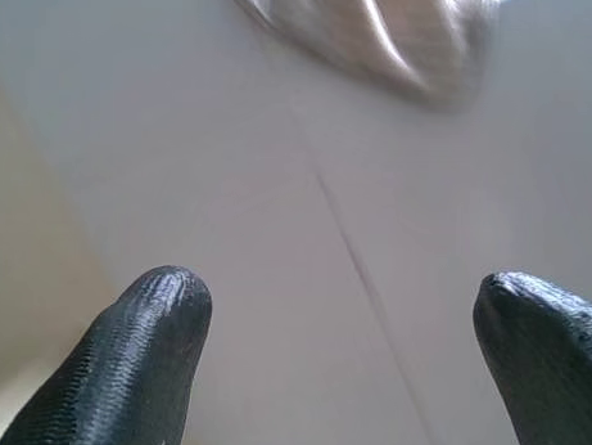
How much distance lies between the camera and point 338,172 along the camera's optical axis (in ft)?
1.363

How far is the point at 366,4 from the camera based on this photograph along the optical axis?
1.238 feet

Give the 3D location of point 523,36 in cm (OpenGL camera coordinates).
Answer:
(17.0, 13.8, -39.0)

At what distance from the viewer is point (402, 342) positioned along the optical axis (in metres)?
0.440

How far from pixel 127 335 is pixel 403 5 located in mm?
365

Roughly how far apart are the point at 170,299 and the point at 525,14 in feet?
1.294

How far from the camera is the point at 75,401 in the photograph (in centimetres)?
6.0

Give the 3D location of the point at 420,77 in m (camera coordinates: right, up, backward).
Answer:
(0.090, 0.104, -0.379)

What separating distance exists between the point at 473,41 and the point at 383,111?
0.262ft

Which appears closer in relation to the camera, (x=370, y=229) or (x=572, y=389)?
(x=572, y=389)

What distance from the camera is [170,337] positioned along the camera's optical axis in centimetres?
7.8

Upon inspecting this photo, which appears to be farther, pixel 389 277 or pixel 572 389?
pixel 389 277

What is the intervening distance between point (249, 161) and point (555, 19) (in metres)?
0.253

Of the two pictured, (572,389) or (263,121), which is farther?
(263,121)

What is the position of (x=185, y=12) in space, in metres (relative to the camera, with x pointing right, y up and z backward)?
(-0.083, 0.157, -0.399)

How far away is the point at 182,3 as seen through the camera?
39.8 centimetres

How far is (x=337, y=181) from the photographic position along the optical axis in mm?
417

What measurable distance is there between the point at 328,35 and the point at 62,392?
35.5 cm

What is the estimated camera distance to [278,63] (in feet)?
1.313

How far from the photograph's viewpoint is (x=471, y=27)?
37.7cm

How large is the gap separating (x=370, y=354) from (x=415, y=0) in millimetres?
280
